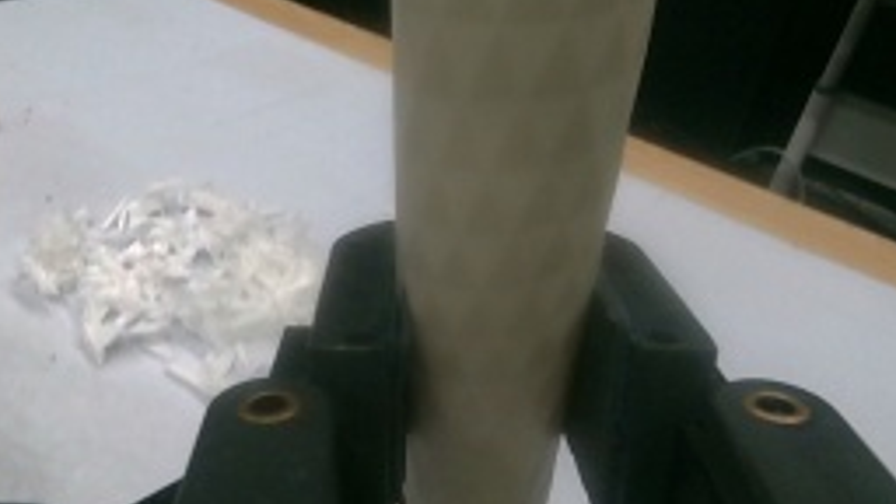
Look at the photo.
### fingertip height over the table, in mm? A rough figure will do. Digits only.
150

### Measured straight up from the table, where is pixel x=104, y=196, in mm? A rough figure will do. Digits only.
0

